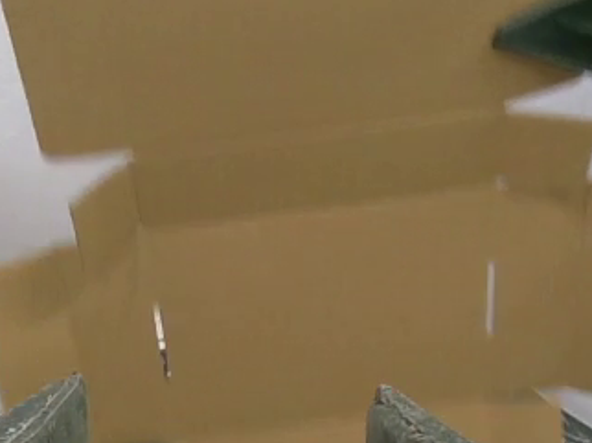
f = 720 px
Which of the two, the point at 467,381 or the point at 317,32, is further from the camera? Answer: The point at 467,381
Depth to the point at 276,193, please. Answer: Approx. 47.2 cm
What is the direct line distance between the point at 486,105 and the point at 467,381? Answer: Approx. 18.7 cm
